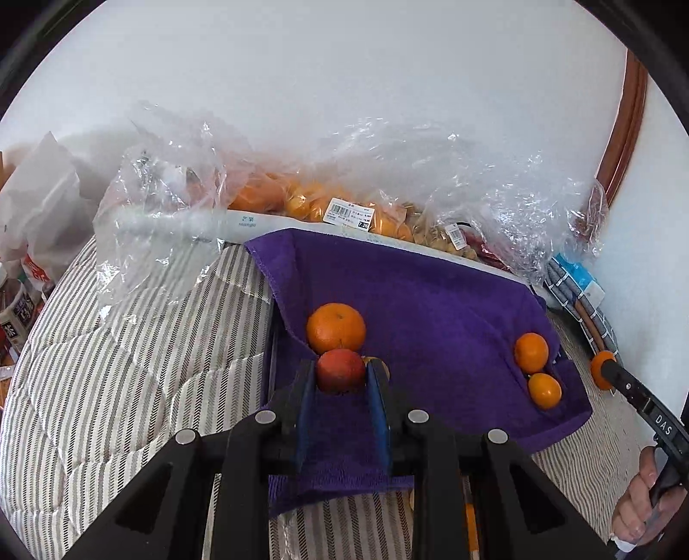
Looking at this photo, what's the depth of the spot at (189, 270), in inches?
8.6 inches

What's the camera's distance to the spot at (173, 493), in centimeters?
4.2 centimeters

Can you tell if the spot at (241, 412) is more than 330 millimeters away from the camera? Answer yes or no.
no

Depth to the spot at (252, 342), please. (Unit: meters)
0.188 meters

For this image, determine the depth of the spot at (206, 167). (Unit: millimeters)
171 millimeters

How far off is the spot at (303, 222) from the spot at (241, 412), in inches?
7.2 inches

